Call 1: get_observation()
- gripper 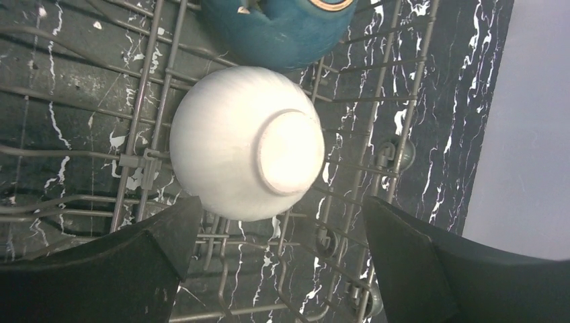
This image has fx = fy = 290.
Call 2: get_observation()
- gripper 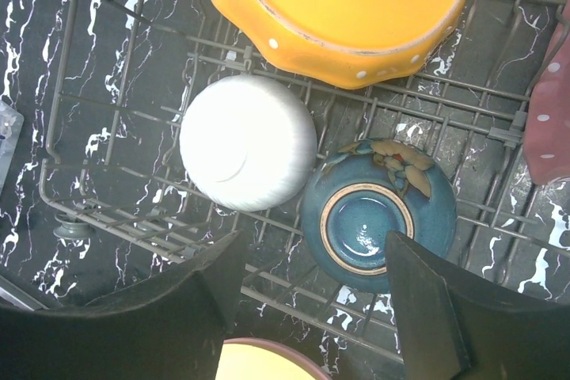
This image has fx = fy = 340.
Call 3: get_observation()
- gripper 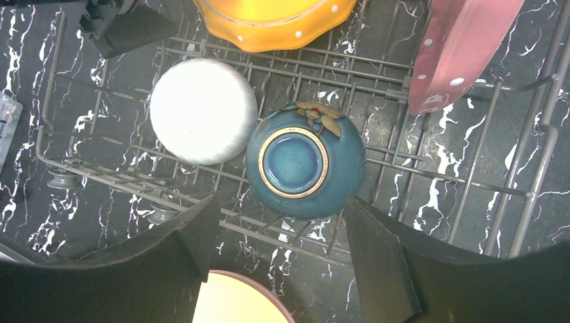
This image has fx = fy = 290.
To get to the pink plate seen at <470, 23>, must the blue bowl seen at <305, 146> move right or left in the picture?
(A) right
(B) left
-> A
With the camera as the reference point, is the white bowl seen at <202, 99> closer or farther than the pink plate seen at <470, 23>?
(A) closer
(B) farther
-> B
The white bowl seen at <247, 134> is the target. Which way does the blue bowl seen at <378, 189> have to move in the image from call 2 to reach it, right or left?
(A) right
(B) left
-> B
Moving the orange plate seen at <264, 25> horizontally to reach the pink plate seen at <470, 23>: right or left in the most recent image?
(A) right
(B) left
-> A
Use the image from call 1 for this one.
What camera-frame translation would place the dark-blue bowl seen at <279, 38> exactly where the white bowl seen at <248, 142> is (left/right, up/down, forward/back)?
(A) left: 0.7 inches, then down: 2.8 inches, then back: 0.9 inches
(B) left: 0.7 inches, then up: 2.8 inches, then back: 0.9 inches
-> A
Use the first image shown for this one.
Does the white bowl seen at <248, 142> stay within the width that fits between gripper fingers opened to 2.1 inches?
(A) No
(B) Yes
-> A
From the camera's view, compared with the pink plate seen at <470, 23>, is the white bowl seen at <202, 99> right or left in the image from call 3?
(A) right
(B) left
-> B
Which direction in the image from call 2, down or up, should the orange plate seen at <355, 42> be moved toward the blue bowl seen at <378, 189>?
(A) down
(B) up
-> A
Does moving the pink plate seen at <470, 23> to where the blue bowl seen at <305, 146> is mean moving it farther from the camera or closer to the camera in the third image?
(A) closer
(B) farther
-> B
